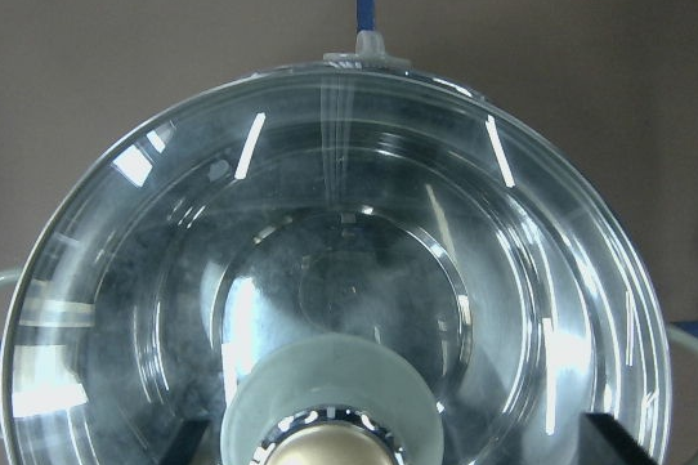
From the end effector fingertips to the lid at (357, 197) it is 14.8 centimeters.
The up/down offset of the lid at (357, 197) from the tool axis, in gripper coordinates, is 5.2 centimeters up.
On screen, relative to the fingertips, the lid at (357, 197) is higher.
